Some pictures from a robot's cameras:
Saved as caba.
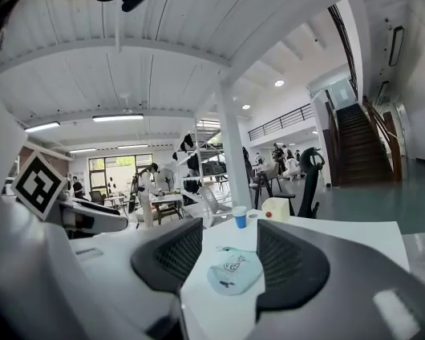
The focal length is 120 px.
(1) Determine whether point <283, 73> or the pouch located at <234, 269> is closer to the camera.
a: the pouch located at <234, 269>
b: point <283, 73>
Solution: a
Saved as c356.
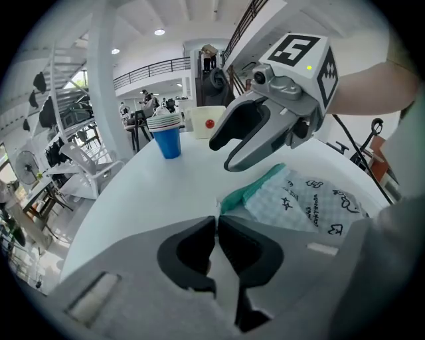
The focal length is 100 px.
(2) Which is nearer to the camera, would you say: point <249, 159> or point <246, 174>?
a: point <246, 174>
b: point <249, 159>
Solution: b
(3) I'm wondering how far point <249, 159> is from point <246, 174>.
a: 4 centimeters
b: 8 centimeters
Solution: b
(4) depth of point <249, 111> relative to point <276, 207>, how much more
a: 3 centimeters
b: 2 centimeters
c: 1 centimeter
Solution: a
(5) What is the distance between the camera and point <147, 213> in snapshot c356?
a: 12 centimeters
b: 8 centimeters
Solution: a
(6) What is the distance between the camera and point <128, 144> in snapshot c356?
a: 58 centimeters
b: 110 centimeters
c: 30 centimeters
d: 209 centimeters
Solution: b
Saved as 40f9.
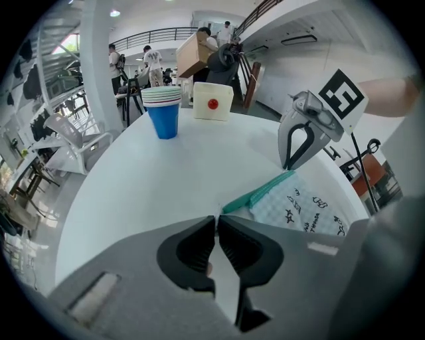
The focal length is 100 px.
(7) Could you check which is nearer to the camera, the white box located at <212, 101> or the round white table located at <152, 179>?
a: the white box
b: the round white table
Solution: b
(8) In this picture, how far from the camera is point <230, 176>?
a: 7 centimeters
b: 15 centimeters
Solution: b
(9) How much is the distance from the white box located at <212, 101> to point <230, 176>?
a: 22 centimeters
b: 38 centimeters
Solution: a
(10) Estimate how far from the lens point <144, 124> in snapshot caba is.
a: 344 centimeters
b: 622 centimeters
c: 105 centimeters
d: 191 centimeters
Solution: a
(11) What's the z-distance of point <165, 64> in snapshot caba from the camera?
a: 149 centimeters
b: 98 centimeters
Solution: a
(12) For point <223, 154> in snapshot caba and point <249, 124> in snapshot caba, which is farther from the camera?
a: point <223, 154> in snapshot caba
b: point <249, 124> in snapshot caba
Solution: b
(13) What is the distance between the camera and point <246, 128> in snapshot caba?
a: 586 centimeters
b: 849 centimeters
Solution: a
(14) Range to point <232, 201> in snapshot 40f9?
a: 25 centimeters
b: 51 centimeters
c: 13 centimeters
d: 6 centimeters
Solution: c
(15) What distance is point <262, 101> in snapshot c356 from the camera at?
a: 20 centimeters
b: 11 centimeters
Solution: b
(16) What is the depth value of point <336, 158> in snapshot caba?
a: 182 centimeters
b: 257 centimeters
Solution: a
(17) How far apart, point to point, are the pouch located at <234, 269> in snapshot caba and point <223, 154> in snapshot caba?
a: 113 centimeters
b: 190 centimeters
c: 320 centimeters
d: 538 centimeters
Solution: b
